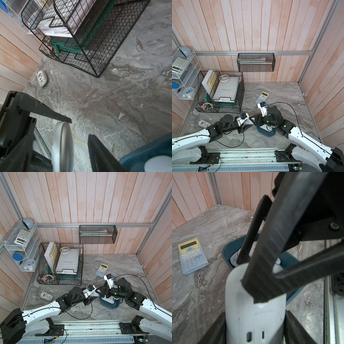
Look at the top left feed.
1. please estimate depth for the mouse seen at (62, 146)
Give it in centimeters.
About 9.5 centimeters.
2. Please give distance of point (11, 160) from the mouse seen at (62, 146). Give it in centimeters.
Somewhere around 4.9 centimeters.
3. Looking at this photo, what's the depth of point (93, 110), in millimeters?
312 millimeters from the camera.
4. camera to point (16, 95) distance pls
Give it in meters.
Estimated at 0.117 meters.
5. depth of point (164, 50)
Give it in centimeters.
I'd say 29.8 centimeters.
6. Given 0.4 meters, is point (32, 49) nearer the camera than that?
No
